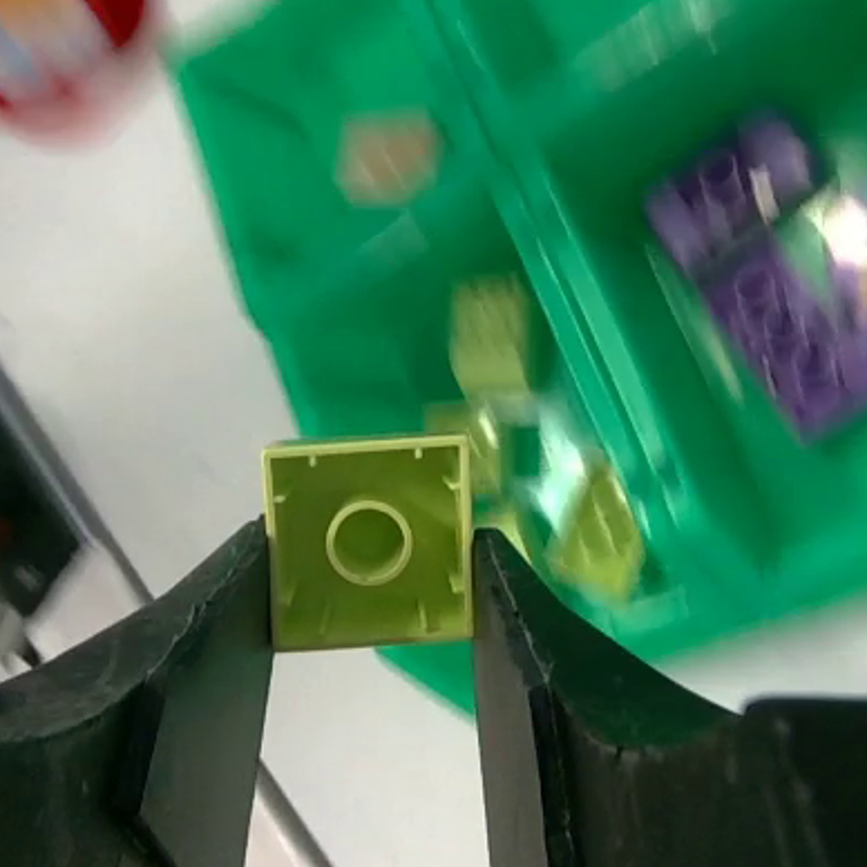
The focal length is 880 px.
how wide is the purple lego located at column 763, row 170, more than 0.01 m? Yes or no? Yes.
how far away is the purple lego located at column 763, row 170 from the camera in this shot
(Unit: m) Approximately 0.302 m.
